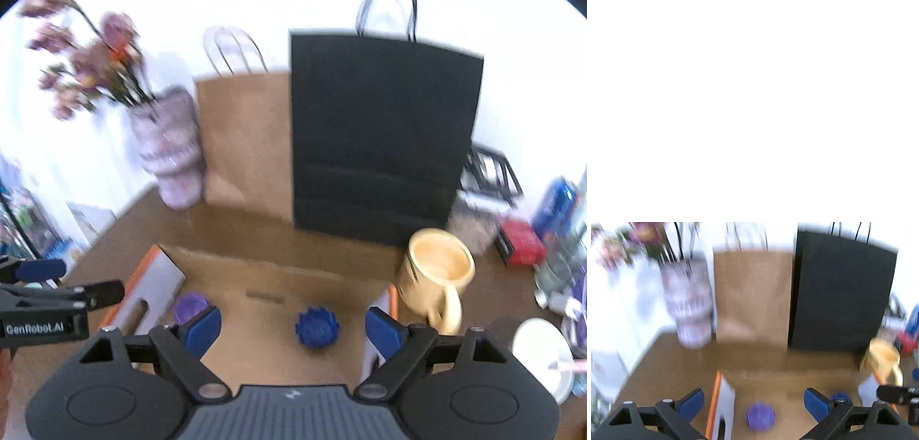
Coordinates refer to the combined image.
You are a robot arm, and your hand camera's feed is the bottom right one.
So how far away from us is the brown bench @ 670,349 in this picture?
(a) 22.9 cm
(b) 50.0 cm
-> (b) 50.0 cm
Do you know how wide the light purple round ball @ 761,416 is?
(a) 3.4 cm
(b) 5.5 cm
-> (b) 5.5 cm
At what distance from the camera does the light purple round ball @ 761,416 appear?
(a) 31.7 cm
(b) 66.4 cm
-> (a) 31.7 cm
